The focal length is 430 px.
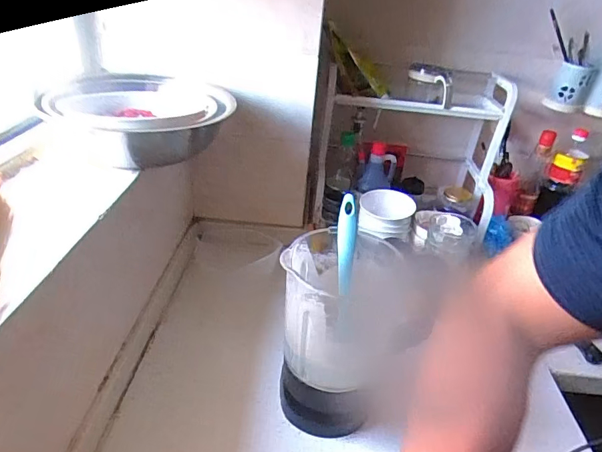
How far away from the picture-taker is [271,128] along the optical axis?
0.83 metres

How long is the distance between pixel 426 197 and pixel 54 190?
2.870 feet

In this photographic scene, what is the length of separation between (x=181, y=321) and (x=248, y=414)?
0.666ft

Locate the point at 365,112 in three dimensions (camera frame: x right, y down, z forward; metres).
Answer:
(0.146, -0.258, 0.977)

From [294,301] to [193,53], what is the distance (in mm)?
510

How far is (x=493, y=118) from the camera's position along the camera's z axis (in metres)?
0.95

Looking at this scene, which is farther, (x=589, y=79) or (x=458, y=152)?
(x=458, y=152)

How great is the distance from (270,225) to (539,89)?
736mm

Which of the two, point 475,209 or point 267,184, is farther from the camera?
point 475,209

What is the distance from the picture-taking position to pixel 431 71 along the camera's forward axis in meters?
0.91

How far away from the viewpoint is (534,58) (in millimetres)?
1027

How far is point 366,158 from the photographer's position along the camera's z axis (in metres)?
1.01

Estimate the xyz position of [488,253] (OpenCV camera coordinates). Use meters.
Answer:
(0.430, 0.062, 0.982)

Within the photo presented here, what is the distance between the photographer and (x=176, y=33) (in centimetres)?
71.1

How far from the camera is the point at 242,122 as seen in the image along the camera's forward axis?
2.582 feet

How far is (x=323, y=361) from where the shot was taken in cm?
54.0

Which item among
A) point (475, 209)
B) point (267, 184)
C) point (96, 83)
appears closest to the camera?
point (96, 83)

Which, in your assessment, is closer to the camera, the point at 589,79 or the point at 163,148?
the point at 163,148

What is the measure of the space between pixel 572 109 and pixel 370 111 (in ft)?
1.55

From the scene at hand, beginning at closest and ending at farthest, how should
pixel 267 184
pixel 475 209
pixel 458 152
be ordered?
pixel 267 184 → pixel 475 209 → pixel 458 152

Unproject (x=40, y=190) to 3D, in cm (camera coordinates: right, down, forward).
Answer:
(-40.1, -5.4, 66.3)

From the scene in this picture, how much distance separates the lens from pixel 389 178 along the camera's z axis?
1.02 metres

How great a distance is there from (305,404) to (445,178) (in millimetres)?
872
